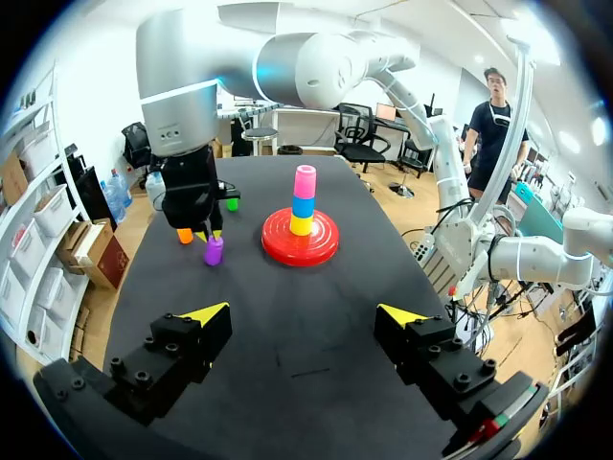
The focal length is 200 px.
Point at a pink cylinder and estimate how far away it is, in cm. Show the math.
Pixel: (305, 181)
Opposite edges: (305, 165), (305, 198)
Size in the image = 198 - 165 = 33 px
Real size ≈ 6.3 cm
Distance from the camera = focal length * real size / size in the image = 200 * 6.3 / 33 = 38.2 cm
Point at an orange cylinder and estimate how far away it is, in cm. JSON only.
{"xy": [186, 237], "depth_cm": 40.8}
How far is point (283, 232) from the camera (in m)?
0.433
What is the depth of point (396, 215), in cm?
198.2
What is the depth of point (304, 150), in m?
2.944
